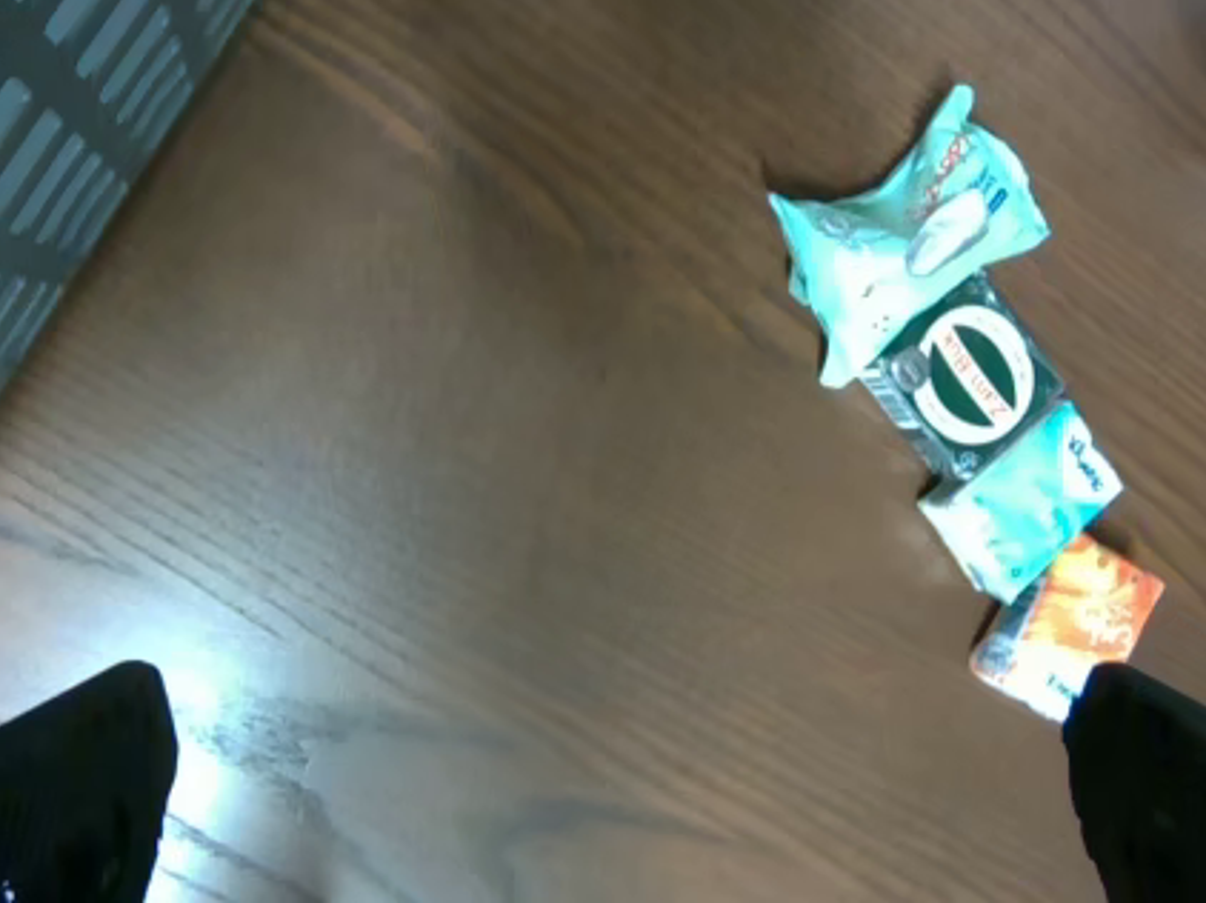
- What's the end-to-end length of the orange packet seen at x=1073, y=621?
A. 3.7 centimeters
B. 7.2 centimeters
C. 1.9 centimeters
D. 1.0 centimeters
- B. 7.2 centimeters
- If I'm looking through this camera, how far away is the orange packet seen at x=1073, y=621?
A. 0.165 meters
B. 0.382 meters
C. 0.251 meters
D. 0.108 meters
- B. 0.382 meters
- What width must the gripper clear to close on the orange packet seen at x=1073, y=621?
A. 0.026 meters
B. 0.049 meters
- B. 0.049 meters
